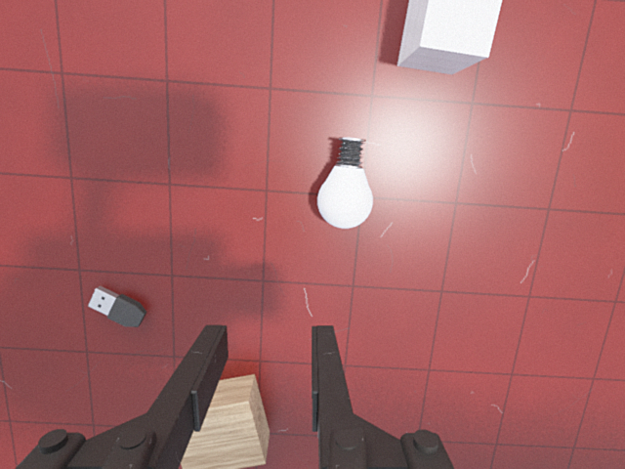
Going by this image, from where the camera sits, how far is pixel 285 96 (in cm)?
18.4

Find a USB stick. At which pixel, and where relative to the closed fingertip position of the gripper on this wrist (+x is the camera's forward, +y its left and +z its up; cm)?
(118, 307), offset (8.2, 9.4, -0.5)

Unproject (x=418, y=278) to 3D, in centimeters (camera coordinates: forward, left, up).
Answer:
(20.9, -6.1, -2.5)

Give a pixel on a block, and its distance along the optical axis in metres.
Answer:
(230, 429), 0.203 metres

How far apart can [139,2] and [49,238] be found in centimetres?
13.1

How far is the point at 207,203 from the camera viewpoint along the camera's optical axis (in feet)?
0.65

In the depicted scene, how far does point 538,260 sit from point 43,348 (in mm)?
292

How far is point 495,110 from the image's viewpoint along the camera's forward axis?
187mm

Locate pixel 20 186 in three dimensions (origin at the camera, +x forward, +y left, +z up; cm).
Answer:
(19.4, 15.5, 2.6)

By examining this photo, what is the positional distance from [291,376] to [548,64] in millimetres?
219

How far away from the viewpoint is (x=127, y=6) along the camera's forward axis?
174 mm

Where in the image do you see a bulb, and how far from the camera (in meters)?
(347,188), 0.171 meters

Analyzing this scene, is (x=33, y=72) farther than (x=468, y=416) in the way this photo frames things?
No

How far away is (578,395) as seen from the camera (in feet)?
0.75

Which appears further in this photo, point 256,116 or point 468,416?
point 468,416

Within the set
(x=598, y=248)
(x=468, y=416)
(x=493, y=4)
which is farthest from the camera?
(x=468, y=416)

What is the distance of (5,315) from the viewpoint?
211 mm

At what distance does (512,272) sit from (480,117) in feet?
0.29

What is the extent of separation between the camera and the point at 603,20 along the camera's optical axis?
0.18 metres

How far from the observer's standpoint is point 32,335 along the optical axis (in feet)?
0.70
